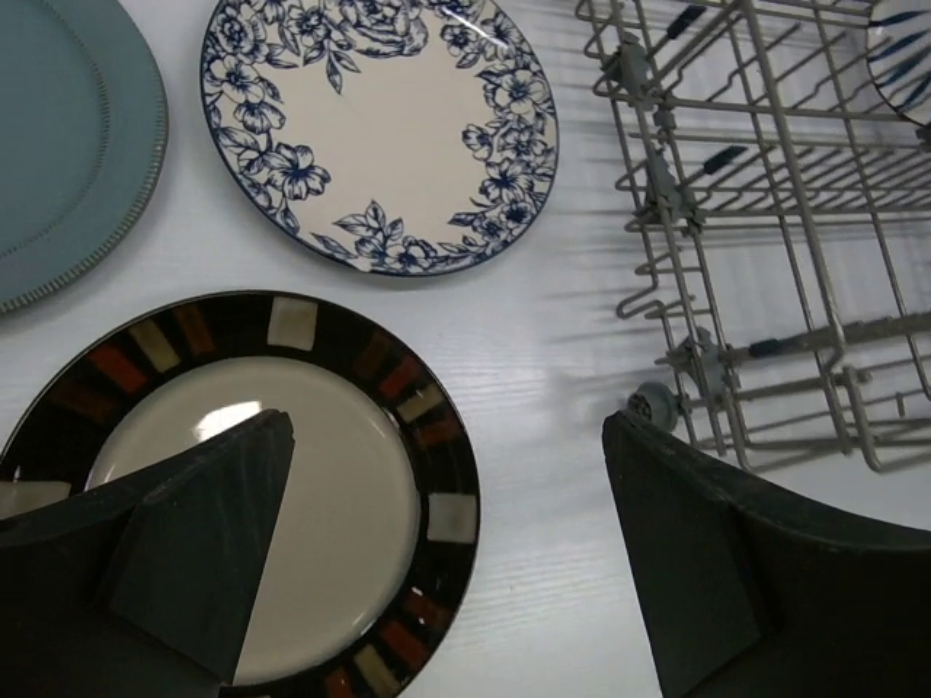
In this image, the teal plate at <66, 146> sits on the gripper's left.
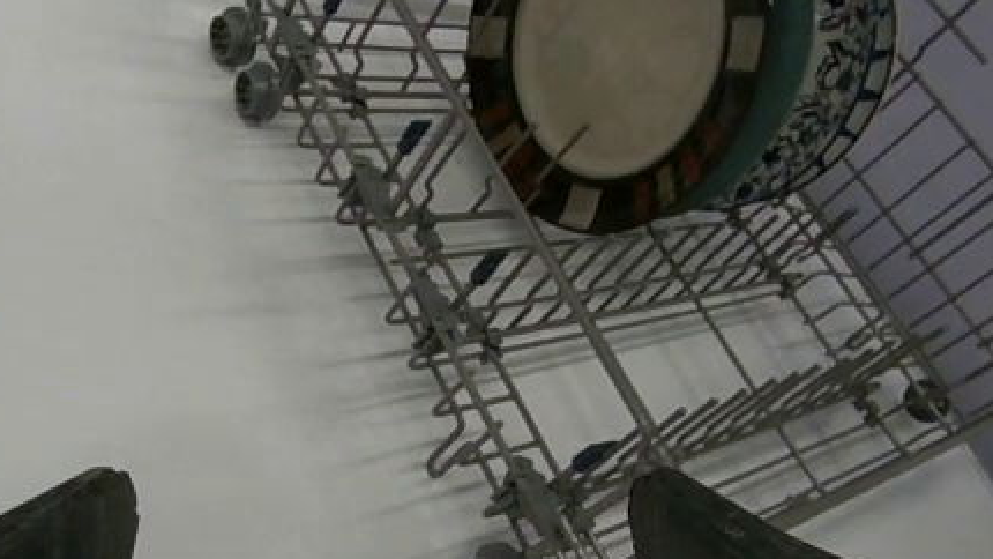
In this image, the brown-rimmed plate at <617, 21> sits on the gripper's right.
